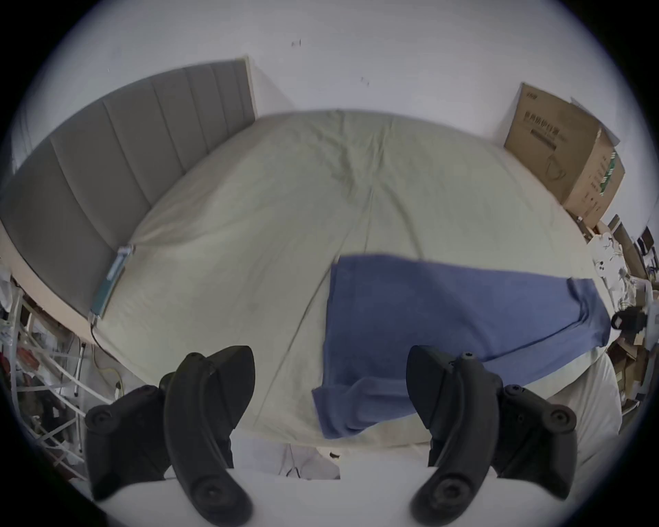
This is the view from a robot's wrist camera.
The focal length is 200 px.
Input: what depth is the spot at (493, 221) at
Give it in meters. Use a full sentence.
Output: By my estimate, the spot at (493, 221) is 0.288 metres from the camera.
Input: Can you see whether the spot at (165, 277) or the spot at (174, 366) is farther from the camera? Use a full sentence.
Output: As for the spot at (165, 277) and the spot at (174, 366), the farther away is the spot at (165, 277).
Input: depth from camera for the spot at (279, 362)
Give it in meters. Use a full sentence.
Output: In camera coordinates, the spot at (279, 362) has a depth of 0.171 metres.
Input: How far is the spot at (318, 336) from me, looking through this camera? Give it in meters. Use a full sentence.
Output: From the lens, the spot at (318, 336) is about 0.186 metres away.
Input: What's the depth of the spot at (351, 102) in this frame? Give it in meters. Use a full sentence.
Output: By my estimate, the spot at (351, 102) is 0.769 metres from the camera.
Input: Along the viewing direction, how far away is the spot at (331, 327)? Give it in meters. Use a full sentence.
Output: From where the picture was taken, the spot at (331, 327) is about 0.191 metres away.
Input: I need the actual distance from the spot at (493, 221) to the spot at (165, 277), not the on-screen one. Give it in meters. Use a full sentence.
Output: The distance of the spot at (493, 221) from the spot at (165, 277) is about 0.580 metres.
